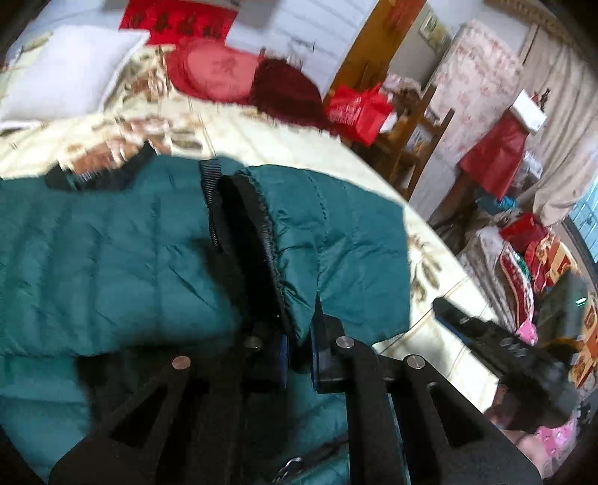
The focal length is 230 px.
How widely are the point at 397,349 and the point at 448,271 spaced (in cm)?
31.3

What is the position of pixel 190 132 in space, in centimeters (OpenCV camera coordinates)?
(-21.8, -23.1, 40.1)

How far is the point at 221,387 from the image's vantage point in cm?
5.5

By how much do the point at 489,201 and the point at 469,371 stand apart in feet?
4.72

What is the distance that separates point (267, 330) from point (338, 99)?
134.9 centimetres

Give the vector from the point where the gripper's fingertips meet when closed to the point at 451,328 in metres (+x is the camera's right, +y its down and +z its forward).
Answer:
(0.139, 0.041, 0.031)

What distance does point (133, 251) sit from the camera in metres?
0.14

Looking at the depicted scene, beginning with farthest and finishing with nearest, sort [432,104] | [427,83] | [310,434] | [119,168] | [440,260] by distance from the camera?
[427,83] → [432,104] → [440,260] → [119,168] → [310,434]

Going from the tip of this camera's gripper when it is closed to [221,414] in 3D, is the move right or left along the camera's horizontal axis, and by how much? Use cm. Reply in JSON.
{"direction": "left", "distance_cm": 1.9}

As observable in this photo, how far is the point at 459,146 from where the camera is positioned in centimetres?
117.2

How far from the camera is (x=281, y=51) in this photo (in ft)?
2.64

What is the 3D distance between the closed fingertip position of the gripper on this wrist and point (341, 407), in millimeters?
99

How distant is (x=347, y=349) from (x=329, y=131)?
3.434ft

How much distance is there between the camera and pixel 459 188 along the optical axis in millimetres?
1343

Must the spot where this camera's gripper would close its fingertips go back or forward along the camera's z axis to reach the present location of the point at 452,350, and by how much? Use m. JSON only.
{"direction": "forward", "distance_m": 0.138}

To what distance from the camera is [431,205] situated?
4.853ft

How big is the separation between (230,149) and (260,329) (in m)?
0.40

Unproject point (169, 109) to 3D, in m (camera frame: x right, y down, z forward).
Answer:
(-0.372, -0.393, 0.514)

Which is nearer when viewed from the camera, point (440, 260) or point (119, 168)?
point (119, 168)

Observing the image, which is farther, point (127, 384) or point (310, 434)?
point (310, 434)

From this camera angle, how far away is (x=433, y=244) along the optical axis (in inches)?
19.68

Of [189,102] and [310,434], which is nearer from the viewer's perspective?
[310,434]

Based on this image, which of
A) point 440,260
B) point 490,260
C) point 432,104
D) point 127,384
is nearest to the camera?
point 127,384

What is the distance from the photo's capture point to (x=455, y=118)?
3.524 feet

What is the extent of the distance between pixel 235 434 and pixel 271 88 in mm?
1064

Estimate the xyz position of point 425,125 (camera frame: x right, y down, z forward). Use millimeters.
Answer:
(699, -643, 980)

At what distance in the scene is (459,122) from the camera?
107.5 centimetres
